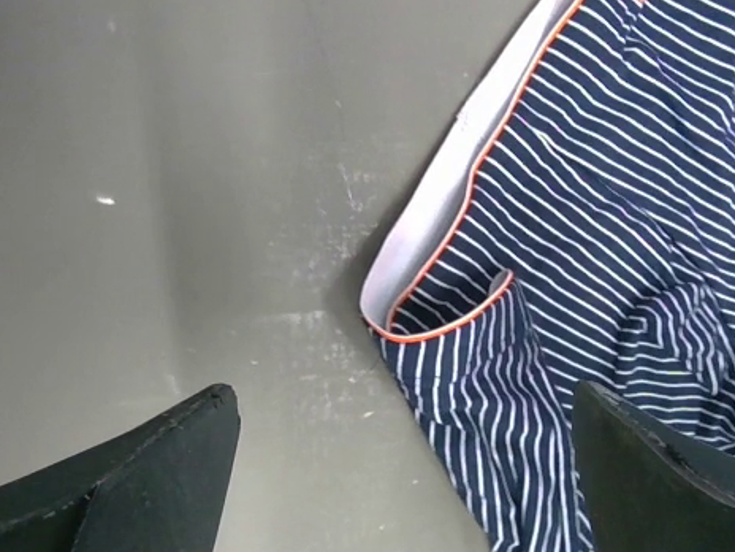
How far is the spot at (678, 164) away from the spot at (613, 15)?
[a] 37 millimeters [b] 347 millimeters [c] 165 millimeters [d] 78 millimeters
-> [d] 78 millimeters
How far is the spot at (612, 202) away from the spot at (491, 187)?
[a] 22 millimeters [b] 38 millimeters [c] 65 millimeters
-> [c] 65 millimeters
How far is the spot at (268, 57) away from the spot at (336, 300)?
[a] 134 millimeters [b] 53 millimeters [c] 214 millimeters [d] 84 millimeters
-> [d] 84 millimeters
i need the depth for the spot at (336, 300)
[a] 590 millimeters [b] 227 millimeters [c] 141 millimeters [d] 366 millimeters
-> [b] 227 millimeters
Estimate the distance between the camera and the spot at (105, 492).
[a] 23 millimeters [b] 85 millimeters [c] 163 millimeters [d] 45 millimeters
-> [b] 85 millimeters
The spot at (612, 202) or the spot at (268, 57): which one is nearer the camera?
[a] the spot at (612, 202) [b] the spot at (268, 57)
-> [b] the spot at (268, 57)
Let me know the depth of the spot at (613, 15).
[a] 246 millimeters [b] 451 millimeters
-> [a] 246 millimeters
